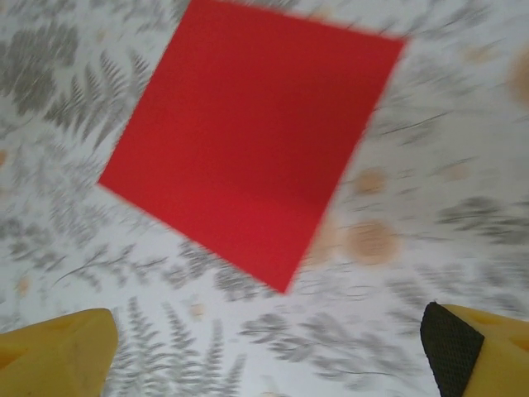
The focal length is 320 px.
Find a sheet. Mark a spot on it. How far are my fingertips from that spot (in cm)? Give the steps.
Where the fingertips would meet: at (271, 321), depth ≈ 9.3 cm
Sheet: at (248, 141), depth ≈ 23.9 cm
Forward = object depth − fingertip depth = 23.9 − 9.3 = 14.6 cm
Right of the fingertips ≈ -1.5 cm
Down from the fingertips ≈ -7.7 cm
Distance = √(forward² + right² + down²) = √(14.6² + (-1.5)² + (-7.7)²) = 16.6 cm
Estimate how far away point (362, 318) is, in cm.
19.3
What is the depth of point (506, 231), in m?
0.178
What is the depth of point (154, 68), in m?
0.281
